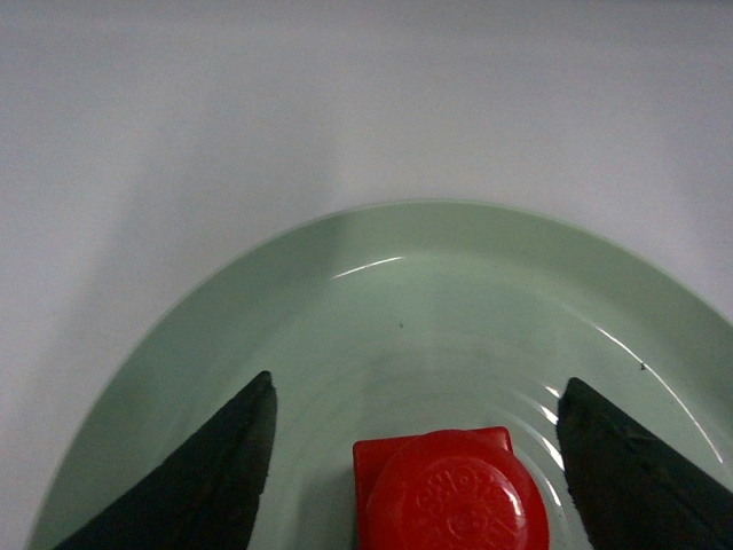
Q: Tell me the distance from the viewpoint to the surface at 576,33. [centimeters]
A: 21.6 cm.
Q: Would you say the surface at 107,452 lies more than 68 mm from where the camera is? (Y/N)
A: Y.
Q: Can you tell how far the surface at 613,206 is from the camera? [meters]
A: 0.164 m.
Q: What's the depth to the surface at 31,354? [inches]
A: 5.4 in.
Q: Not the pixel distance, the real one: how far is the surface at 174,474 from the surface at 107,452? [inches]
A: 2.2 in.
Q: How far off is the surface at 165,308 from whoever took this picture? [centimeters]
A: 14.4 cm.
